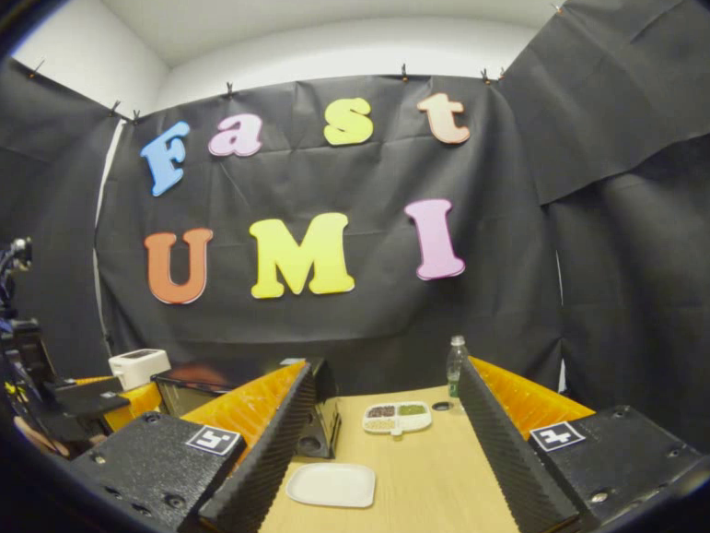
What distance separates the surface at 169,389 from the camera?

45.0 cm

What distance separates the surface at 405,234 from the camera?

93.1 cm

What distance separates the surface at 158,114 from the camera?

96.7 cm

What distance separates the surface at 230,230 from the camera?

97.5 cm

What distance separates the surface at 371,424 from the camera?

55.5 cm

